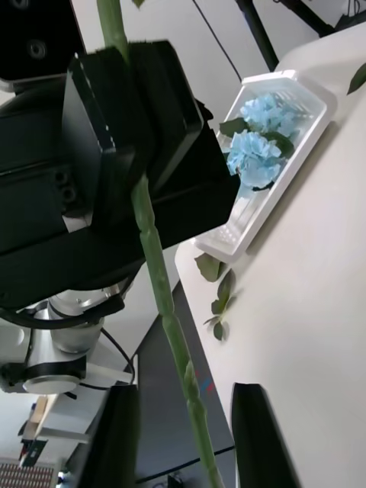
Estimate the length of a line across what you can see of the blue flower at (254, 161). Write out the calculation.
True size ~ 11.4 cm
Endpoints: (230, 145), (276, 175)
Apparent size = sqrt((276 - 230)**2 + (175 - 145)**2) = 55 px
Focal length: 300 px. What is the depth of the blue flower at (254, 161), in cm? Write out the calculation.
Depth = focal length * true size / apparent size = 300 * 11.4 / 55 = 62.2 cm
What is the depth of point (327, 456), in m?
0.34
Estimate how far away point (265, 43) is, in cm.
97.1
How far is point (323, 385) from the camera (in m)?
0.38
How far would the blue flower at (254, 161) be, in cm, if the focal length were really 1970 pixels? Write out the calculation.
Depth = focal length * true size / apparent size = 1970 * 11.4 / 55 = 408.3 cm
